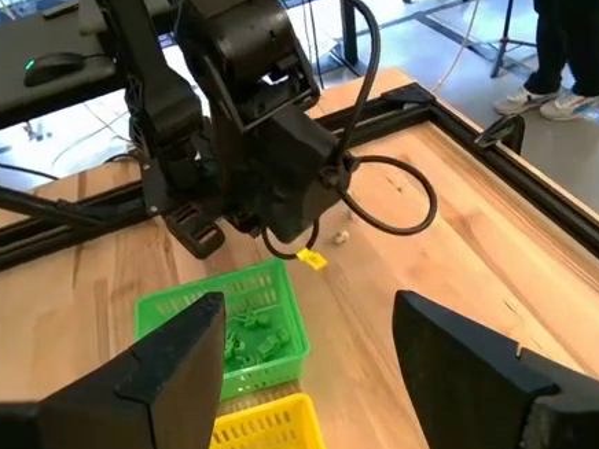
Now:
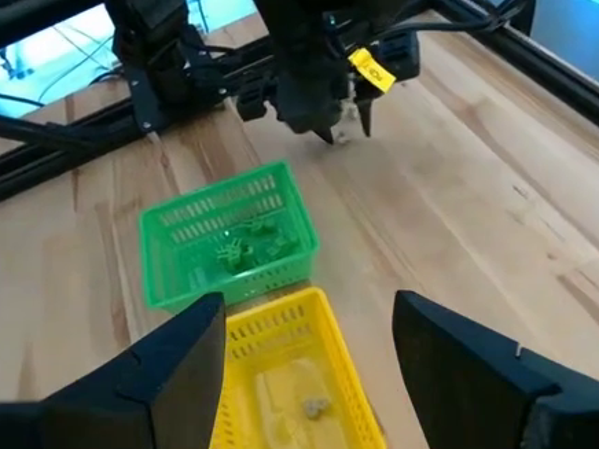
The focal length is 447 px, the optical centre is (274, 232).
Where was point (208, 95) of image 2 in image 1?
[215, 186]
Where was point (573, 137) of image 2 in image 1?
[560, 255]
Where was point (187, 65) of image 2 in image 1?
[198, 156]
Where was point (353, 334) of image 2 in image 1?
[339, 443]
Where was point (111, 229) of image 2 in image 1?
[107, 310]
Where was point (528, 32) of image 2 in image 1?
[518, 151]
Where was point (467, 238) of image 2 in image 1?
hidden
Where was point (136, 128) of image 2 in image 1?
[143, 210]
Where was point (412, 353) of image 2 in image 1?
on the gripper
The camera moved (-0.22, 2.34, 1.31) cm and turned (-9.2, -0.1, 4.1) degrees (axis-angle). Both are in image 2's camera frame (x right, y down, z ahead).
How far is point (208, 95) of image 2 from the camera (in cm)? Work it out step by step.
Same point in image 1: (215, 186)
Lens distortion: small
Without the rotation = (215, 186) rotated by (9.2, 0.1, -4.1) degrees = (208, 116)
Parallax in y = 116 - 95 = 21 px
Pixels from centre = 116 - 232 = -116 px
Depth = (focal length * move down - pixels from centre * move ahead) / parallax = (447 * 2.34 - (-116) * 1.31) / 21 = (1045.98 - (-151.96)) / 21 = 1197.94 / 21 = 57.0 cm
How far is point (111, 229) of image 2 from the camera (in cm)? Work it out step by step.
Same point in image 1: (107, 310)
Lens distortion: small
Without the rotation = (107, 310) rotated by (9.2, 0.1, -4.1) degrees = (114, 249)
Parallax in y = 249 - 229 = 20 px
Pixels from centre = 249 - 232 = 17 px
Depth = (focal length * move down - pixels from centre * move ahead) / parallax = (447 * 2.34 - 17 * 1.31) / 20 = (1045.98 - 22.27) / 20 = 1023.71 / 20 = 51.2 cm
